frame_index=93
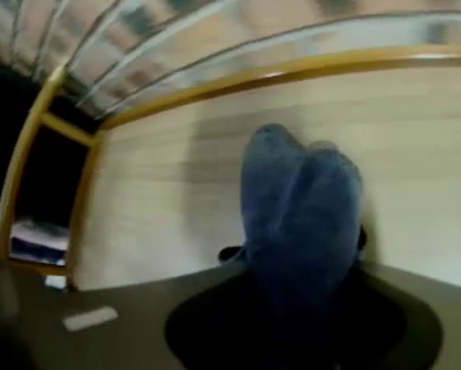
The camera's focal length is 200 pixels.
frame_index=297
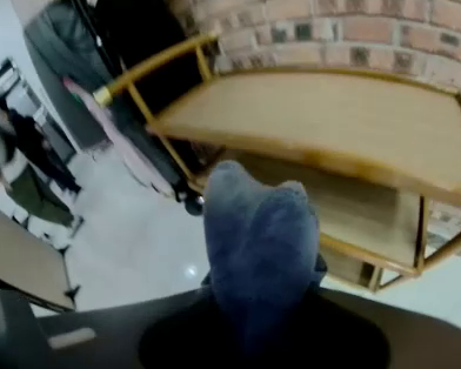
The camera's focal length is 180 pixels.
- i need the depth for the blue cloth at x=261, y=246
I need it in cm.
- approximately 7.3 cm
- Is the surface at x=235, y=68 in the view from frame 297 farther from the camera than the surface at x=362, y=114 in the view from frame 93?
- yes
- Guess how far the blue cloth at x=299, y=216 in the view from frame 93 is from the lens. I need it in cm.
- approximately 7.4 cm
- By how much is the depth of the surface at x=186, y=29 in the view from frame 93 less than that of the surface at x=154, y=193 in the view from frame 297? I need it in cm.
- 123.8 cm
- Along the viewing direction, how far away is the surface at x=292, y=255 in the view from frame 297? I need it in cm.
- approximately 6.7 cm
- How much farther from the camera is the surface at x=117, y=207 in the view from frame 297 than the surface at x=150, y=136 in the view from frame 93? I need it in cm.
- 123.9 cm
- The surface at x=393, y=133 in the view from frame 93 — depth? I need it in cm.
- approximately 9.2 cm
